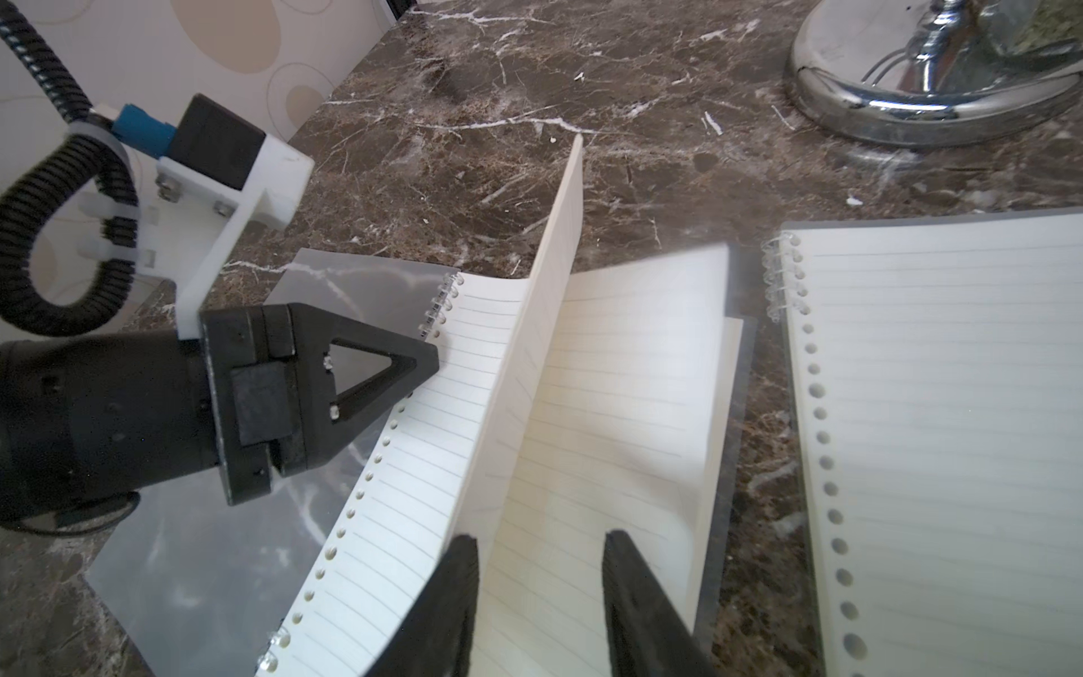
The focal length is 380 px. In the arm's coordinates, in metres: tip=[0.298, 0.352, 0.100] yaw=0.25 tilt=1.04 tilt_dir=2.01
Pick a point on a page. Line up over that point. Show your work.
Page: pixel (938, 339)
Spot straight below the gripper: (601, 565)
Offset right in the picture ≈ 0.151 m
Offset up in the picture ≈ 0.077 m
Picture right, in the arm's axes = (cos(yaw), sin(yaw)) = (cos(0.25), sin(0.25)) = (0.969, 0.247)
Picture up, in the arm's axes = (-sin(yaw), cos(yaw)) = (-0.247, 0.969)
Move = offset right × picture right + offset up × picture up = 0.151 × (0.969, 0.247) + 0.077 × (-0.247, 0.969) = (0.127, 0.112) m
Goal = tip + move = (0.298, 0.352) + (0.127, 0.112) = (0.425, 0.464) m
Distance to move = √(0.127² + 0.112²) = 0.169 m
Already lined up (within 0.02 m)? 0.169 ≥ 0.02, so no
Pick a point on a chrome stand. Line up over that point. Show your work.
Chrome stand: pixel (911, 74)
Spot straight below the gripper: (601, 565)
Offset right in the picture ≈ 0.192 m
Offset up in the picture ≈ 0.217 m
Picture right, in the arm's axes = (cos(yaw), sin(yaw)) = (cos(0.25), sin(0.25)) = (0.969, 0.247)
Picture up, in the arm's axes = (-sin(yaw), cos(yaw)) = (-0.247, 0.969)
Move = offset right × picture right + offset up × picture up = 0.192 × (0.969, 0.247) + 0.217 × (-0.247, 0.969) = (0.132, 0.258) m
Goal = tip + move = (0.298, 0.352) + (0.132, 0.258) = (0.430, 0.610) m
Distance to move = √(0.132² + 0.258²) = 0.290 m
Already lined up (within 0.02 m)? 0.290 ≥ 0.02, so no
